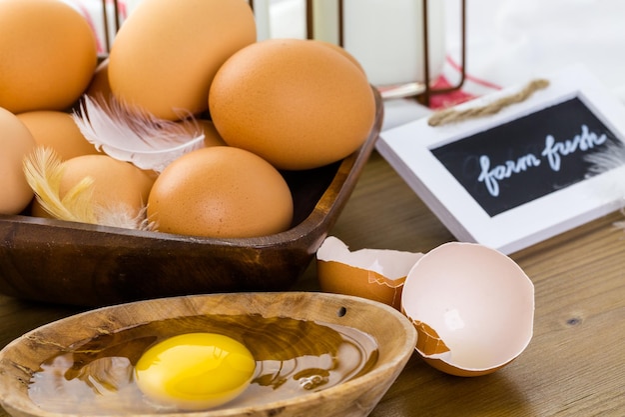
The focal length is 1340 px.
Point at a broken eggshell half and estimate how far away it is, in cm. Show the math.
Position in the image: (468, 308)
Edge pixels: (426, 253), (509, 362)
Span in pixels = √((509 - 426)² + (362 - 253)²) = 137 px
Physical span ≈ 4.2 cm
Distance = focal length × physical span / span in pixels = 1340 × 4.2 / 137 = 41.1 cm
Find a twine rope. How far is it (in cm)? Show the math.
Position in the image: (488, 107)
Edge pixels: (428, 124), (548, 85)
Span in pixels = √((548 - 428)² + (124 - 85)²) = 126 px
Physical span ≈ 4.9 cm
Distance = focal length × physical span / span in pixels = 1340 × 4.9 / 126 = 52.1 cm
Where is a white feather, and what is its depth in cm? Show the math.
Position in the image: (136, 133)
Edge pixels: (73, 117), (202, 146)
Span in pixels = √((202 - 73)² + (146 - 117)²) = 132 px
Physical span ≈ 4.6 cm
Distance = focal length × physical span / span in pixels = 1340 × 4.6 / 132 = 46.7 cm
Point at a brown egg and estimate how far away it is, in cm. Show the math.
Position in the image: (293, 103)
Edge pixels: (211, 91), (374, 115)
Span in pixels = √((374 - 211)² + (115 - 91)²) = 165 px
Physical span ≈ 5.4 cm
Distance = focal length × physical span / span in pixels = 1340 × 5.4 / 165 = 43.9 cm
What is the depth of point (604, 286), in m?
0.461
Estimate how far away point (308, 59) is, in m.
0.443
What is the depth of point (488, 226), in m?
0.488
